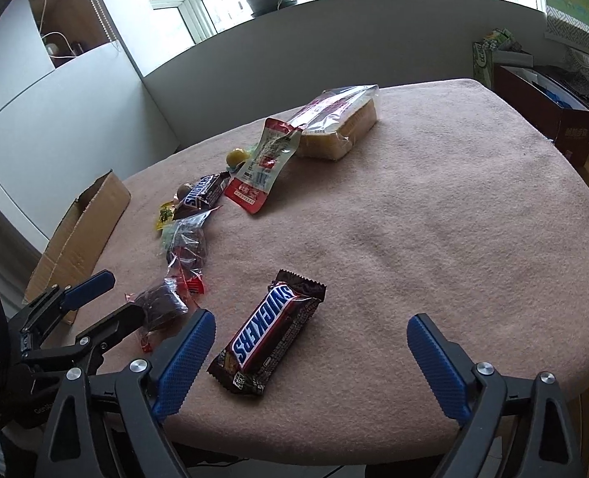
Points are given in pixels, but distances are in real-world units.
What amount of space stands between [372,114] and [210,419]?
319 millimetres

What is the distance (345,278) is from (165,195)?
0.292 metres

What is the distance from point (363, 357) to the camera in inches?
4.89

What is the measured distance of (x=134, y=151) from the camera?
2.149ft

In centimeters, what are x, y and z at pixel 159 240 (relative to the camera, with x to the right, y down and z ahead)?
(-15.5, 0.1, 26.3)

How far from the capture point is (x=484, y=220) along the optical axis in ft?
0.474

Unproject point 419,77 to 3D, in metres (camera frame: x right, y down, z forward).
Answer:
(0.396, -0.530, 0.635)

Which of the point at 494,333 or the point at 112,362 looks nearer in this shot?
the point at 494,333

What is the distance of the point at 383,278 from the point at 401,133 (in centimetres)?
17.6

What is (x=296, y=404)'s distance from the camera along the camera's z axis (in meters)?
0.119

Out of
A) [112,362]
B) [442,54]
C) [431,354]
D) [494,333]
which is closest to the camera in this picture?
[431,354]

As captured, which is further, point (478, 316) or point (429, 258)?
point (429, 258)

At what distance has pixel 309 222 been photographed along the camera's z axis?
20.0 cm

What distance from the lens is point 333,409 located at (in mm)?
111

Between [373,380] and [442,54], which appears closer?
[373,380]

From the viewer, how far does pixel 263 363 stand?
0.419 feet

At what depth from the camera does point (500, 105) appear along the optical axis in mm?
216

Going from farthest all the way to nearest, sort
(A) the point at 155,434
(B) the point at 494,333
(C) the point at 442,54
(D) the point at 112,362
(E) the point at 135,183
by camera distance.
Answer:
(C) the point at 442,54, (E) the point at 135,183, (D) the point at 112,362, (B) the point at 494,333, (A) the point at 155,434

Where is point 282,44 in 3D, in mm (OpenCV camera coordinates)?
(-44, -583, 603)

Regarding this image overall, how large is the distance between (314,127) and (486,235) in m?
0.175

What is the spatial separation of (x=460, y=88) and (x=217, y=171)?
37.2 cm

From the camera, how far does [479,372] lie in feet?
0.192

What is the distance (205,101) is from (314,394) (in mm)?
900
